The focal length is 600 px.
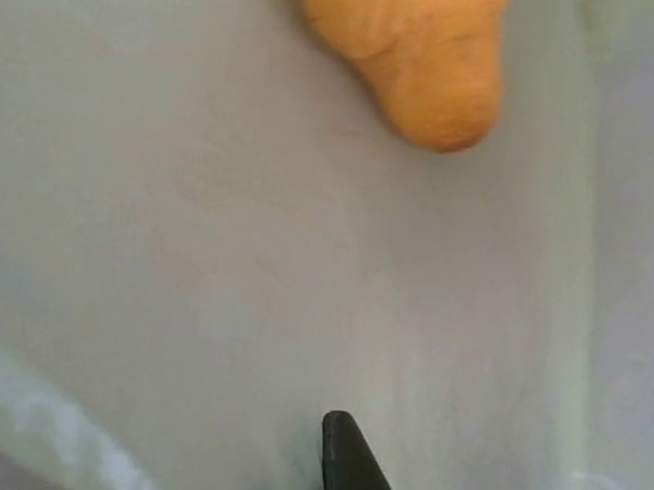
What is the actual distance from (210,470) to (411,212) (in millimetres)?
102

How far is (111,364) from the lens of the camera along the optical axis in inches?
5.00

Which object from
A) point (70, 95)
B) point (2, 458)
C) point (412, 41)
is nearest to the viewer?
point (2, 458)

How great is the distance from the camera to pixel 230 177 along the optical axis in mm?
156

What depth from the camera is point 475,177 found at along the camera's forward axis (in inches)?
8.71

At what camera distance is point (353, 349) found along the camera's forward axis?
0.17 metres

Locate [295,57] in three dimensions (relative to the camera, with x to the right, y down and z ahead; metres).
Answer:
(-0.010, -0.058, 0.184)

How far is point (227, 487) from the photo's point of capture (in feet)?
0.44

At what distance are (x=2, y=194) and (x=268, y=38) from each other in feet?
0.30

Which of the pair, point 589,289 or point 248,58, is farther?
point 589,289

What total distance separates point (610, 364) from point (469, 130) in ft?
0.41

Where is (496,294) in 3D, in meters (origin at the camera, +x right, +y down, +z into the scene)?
(0.060, 0.017, 0.210)

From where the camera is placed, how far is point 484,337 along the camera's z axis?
20.1cm

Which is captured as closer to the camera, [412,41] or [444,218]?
[412,41]

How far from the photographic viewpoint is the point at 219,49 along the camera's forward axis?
166 millimetres

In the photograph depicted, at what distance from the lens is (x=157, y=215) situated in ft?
0.46

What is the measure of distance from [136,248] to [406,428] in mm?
92

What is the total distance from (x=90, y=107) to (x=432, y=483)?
0.451ft

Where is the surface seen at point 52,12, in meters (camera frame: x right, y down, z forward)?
(-0.065, -0.055, 0.138)

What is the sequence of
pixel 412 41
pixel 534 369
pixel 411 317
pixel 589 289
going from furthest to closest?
pixel 589 289
pixel 534 369
pixel 411 317
pixel 412 41

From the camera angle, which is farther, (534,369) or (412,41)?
(534,369)

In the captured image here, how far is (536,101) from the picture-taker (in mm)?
258

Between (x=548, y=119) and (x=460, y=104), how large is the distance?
0.10 metres
